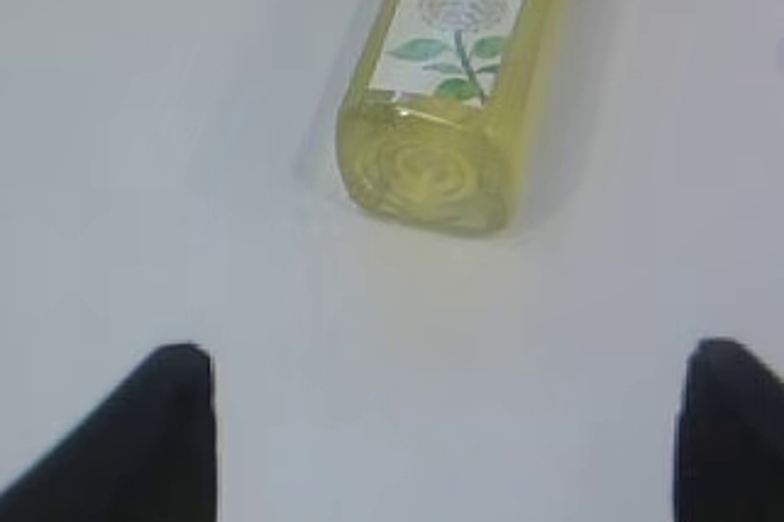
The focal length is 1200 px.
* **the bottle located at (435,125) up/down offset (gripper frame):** 64 mm down
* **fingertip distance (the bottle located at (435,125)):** 249 mm
